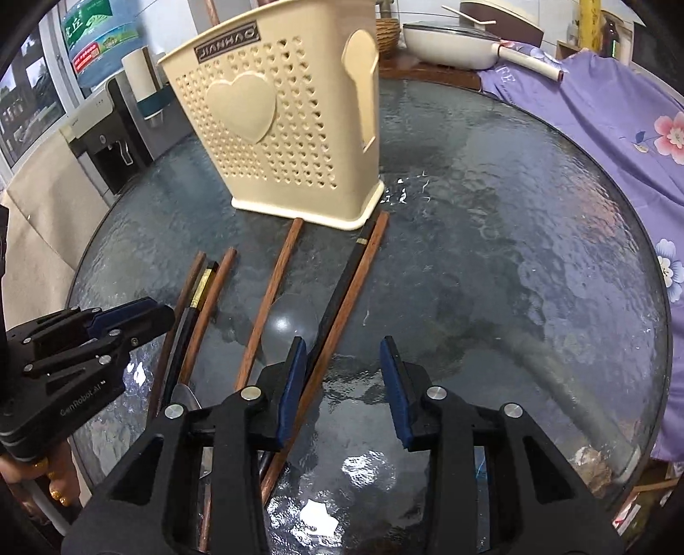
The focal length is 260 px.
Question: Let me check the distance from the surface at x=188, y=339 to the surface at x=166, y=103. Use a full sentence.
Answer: The distance from the surface at x=188, y=339 to the surface at x=166, y=103 is 31in.

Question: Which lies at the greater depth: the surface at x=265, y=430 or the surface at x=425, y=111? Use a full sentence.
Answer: Depth comparison of the surface at x=265, y=430 and the surface at x=425, y=111: the farther is the surface at x=425, y=111.

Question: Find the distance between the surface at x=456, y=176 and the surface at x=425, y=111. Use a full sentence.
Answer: The distance from the surface at x=456, y=176 to the surface at x=425, y=111 is 7in.

